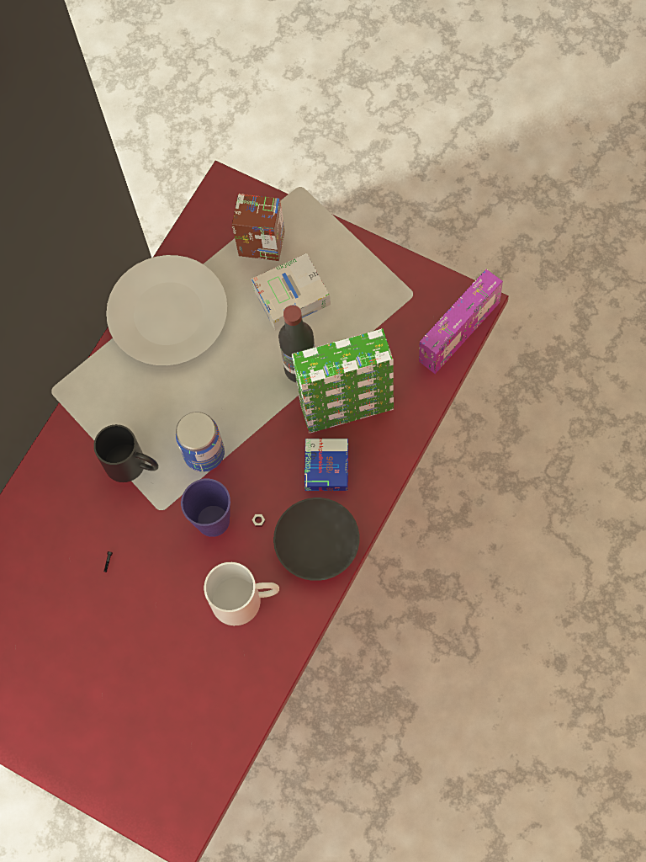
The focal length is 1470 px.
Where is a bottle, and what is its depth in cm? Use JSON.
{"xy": [293, 338], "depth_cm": 247.2}
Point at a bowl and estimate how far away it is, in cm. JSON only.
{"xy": [316, 539], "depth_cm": 252.0}
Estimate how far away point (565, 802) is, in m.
3.060
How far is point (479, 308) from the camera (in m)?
2.570
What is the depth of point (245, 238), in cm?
265.0
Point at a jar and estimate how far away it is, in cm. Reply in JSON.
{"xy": [199, 441], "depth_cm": 247.4}
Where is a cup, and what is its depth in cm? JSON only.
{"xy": [207, 506], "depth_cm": 254.8}
